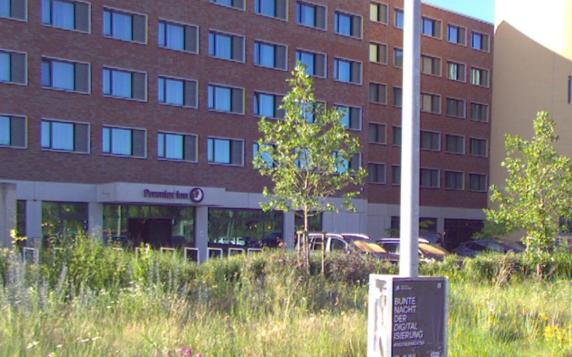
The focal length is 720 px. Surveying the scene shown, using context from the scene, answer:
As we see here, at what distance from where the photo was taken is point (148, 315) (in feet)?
29.9

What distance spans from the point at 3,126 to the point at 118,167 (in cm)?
610

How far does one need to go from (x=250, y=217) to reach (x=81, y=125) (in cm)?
1171

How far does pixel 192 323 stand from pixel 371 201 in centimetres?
4851

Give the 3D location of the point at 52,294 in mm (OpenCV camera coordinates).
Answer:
(-3403, 1632, 10408)

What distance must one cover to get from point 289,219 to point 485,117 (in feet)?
88.5

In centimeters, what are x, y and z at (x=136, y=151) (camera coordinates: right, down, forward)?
(-817, -136, 3971)

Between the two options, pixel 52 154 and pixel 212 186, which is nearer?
pixel 52 154

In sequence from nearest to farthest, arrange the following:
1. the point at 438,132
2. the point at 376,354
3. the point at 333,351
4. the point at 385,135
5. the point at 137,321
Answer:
the point at 376,354 → the point at 137,321 → the point at 333,351 → the point at 385,135 → the point at 438,132

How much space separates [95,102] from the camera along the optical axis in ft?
126

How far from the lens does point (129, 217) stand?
42.7 metres

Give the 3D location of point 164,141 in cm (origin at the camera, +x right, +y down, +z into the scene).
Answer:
(-686, -195, 4094)

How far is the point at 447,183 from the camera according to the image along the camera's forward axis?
203ft

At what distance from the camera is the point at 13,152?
35.6 meters

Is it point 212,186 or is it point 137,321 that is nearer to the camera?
point 137,321

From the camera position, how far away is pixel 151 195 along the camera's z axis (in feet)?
122

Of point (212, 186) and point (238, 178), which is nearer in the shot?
point (212, 186)

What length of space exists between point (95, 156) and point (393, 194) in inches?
1056

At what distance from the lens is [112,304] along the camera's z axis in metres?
9.49

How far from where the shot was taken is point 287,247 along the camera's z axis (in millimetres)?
18630

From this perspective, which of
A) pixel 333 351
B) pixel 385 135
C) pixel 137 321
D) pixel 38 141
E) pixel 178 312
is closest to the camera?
pixel 137 321

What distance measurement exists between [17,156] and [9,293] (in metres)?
29.1

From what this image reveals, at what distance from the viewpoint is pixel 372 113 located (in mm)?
56347
